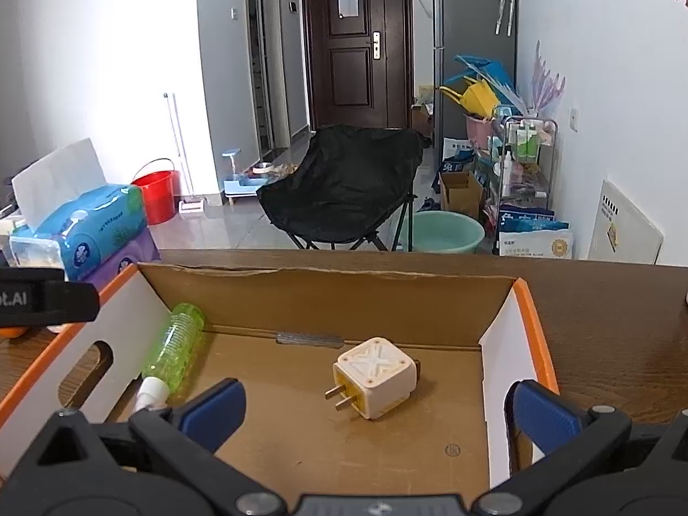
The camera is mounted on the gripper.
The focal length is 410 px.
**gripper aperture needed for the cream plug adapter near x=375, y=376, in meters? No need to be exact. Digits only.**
0.05

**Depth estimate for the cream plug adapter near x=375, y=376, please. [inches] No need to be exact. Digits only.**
10

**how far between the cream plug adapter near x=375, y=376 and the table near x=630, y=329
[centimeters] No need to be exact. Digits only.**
25

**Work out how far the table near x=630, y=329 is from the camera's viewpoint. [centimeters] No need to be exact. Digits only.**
34

